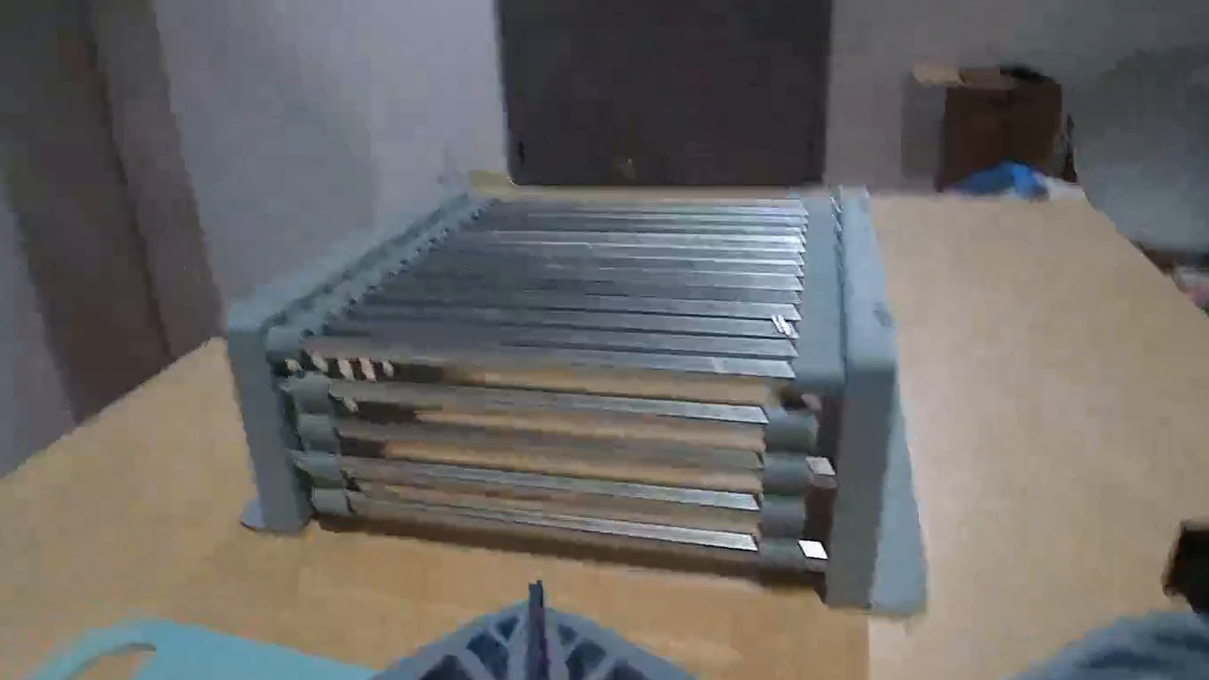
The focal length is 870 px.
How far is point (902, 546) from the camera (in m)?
0.30
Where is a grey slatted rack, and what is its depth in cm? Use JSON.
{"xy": [622, 374], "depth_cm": 27.3}
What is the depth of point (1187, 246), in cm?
171.0
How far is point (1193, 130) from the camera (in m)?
1.58
